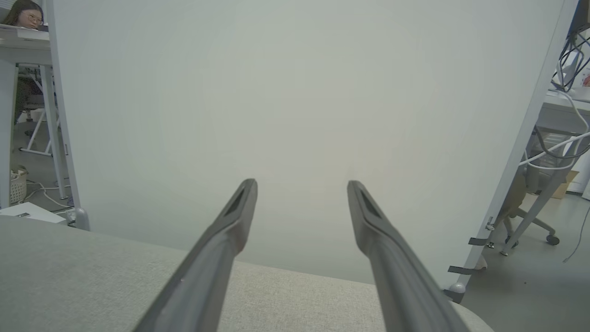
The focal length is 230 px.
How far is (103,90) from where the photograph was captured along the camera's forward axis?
59.2 cm

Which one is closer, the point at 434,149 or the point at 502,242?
the point at 434,149

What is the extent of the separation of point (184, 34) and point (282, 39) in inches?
9.22

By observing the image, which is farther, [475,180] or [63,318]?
[475,180]

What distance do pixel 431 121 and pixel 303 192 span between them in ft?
1.089

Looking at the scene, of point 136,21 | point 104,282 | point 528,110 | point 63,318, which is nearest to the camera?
point 63,318

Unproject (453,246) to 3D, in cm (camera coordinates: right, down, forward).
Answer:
(40.6, 20.4, 56.6)

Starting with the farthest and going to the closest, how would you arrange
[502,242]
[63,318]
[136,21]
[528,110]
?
[502,242], [136,21], [528,110], [63,318]

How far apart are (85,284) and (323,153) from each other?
1.586ft

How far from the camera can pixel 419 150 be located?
1.671 feet

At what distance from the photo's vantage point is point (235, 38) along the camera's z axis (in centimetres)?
50.3

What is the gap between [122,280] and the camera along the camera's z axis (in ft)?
1.111

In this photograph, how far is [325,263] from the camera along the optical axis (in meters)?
0.627

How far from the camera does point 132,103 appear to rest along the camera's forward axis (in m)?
0.589

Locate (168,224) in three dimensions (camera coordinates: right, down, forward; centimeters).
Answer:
(-37.6, 17.6, 68.0)

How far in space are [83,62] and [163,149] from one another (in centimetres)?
31.4

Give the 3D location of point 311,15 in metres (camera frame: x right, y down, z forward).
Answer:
(0.036, -0.311, 0.464)

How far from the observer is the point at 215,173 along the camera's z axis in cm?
60.6

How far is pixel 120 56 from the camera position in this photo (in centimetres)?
55.7

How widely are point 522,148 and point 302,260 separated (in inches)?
23.09

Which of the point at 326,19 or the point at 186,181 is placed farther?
the point at 186,181

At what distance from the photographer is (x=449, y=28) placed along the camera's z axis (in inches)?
17.02

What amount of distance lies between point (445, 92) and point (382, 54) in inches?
6.06
